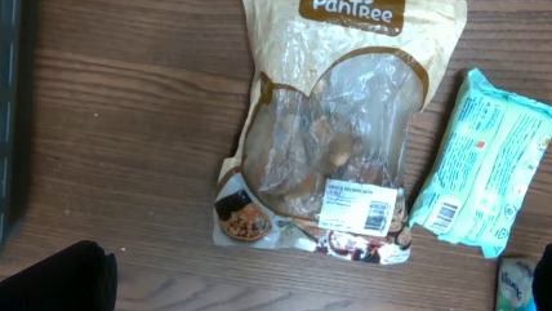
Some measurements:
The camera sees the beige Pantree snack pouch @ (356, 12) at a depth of 0.280 metres.
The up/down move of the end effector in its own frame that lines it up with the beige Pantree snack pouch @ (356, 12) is 0.013 metres up.
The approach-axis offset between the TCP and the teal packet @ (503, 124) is 0.190 metres.
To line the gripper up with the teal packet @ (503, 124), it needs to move 0.134 metres right.
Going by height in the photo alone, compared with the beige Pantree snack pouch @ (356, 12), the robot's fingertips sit lower.
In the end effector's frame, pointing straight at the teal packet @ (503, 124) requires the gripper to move down.
